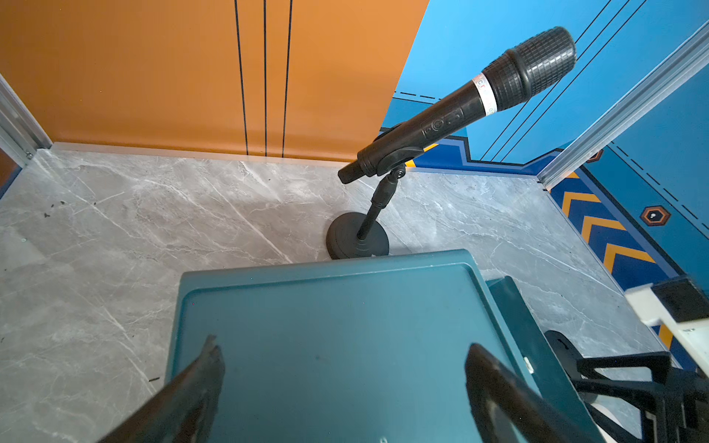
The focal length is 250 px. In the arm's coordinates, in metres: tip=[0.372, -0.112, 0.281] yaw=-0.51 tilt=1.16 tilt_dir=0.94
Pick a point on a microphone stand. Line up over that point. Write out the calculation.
Microphone stand: pixel (355, 237)
Where the gripper would land: (289, 406)
Offset right in the picture ~ 0.079 m
Offset up in the picture ~ 0.225 m
Picture right, in the arm's axes = (cos(yaw), sin(yaw)) = (cos(-0.51), sin(-0.51)) = (0.873, -0.488)
Picture up, in the arm's axes = (-sin(yaw), cos(yaw)) = (0.488, 0.873)
Move = offset right * picture right + offset up * picture up = 0.079 * (0.873, -0.488) + 0.225 * (0.488, 0.873) = (0.179, 0.158) m
Goal = tip + move = (0.372, -0.112) + (0.179, 0.158) = (0.551, 0.046) m
Length of the move = sqrt(0.179**2 + 0.158**2) = 0.239 m
Lined up to begin with (within 0.02 m)? 0.239 >= 0.02, so no
